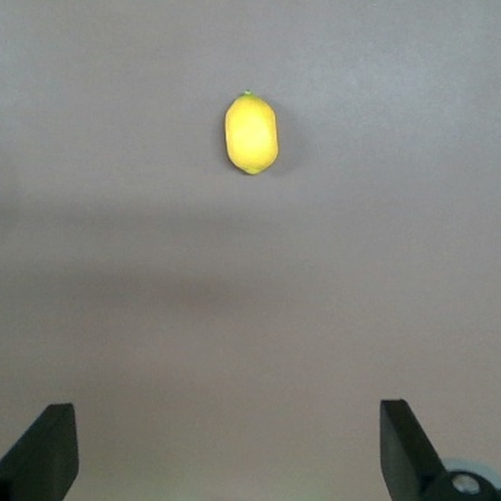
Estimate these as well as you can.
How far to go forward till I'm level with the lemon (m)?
0.407

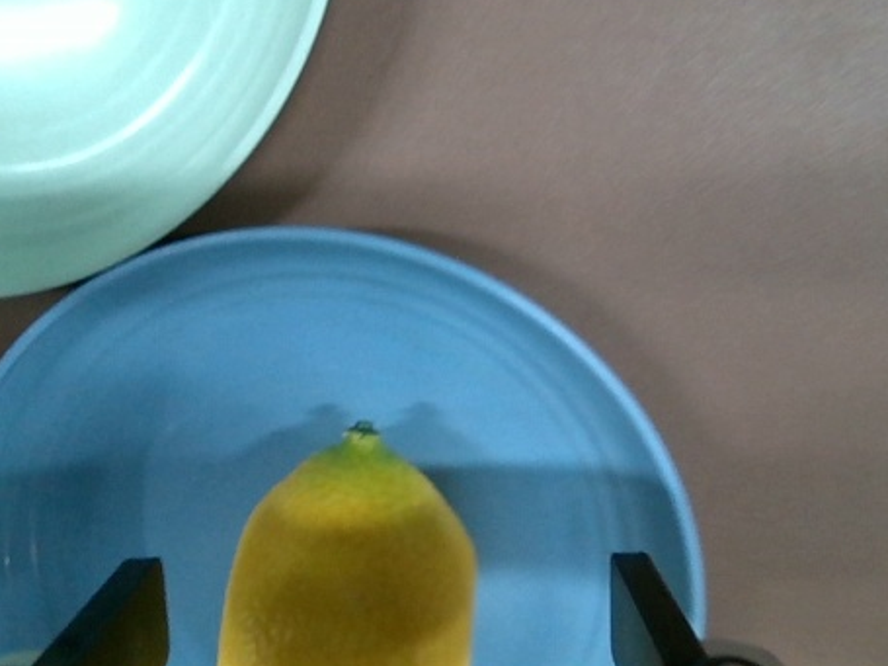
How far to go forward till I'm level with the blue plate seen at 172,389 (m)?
0.041

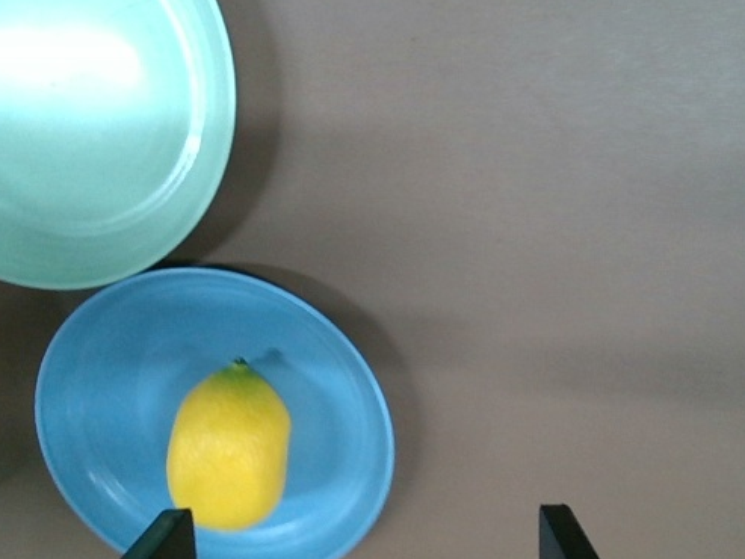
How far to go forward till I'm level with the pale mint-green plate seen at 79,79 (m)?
0.137

